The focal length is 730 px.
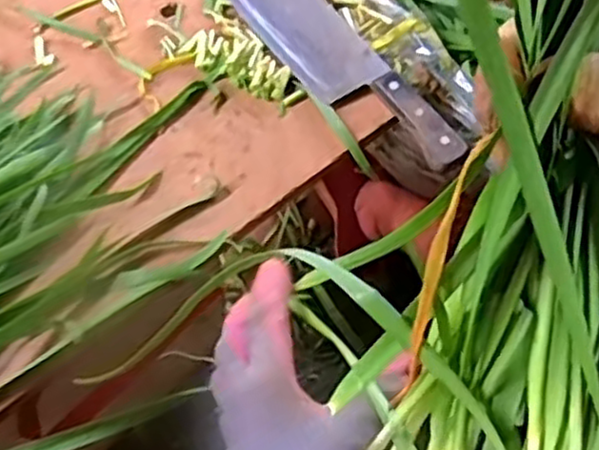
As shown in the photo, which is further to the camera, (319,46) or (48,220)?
(319,46)

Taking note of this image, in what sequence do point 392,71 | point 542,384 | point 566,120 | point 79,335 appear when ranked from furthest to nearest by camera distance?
point 392,71, point 79,335, point 542,384, point 566,120

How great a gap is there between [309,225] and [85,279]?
48.7 centimetres

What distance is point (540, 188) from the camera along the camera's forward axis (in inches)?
8.56

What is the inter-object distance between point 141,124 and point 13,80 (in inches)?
4.13

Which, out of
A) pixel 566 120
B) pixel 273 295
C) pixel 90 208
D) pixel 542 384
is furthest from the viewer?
pixel 90 208

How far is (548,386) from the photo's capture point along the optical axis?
0.254m

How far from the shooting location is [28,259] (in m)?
0.506

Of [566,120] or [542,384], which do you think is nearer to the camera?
[566,120]

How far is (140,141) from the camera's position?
0.569 meters

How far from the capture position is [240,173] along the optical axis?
1.809ft

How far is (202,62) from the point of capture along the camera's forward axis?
1.991 ft

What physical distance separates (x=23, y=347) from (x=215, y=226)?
146mm

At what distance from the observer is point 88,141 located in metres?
0.564

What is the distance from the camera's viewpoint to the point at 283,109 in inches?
23.39

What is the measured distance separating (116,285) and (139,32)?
0.802 feet

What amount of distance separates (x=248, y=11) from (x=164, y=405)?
0.341 m

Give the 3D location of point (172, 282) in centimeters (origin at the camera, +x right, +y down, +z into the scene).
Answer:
(-8.7, 3.9, 50.8)

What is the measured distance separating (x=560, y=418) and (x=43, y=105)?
464mm

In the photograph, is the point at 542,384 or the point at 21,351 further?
the point at 21,351

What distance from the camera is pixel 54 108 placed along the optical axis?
58.0 centimetres

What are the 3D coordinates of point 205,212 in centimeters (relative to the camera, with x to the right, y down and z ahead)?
(-6.8, -1.0, 53.5)

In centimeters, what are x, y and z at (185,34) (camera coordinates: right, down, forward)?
(-9.8, -16.4, 63.2)
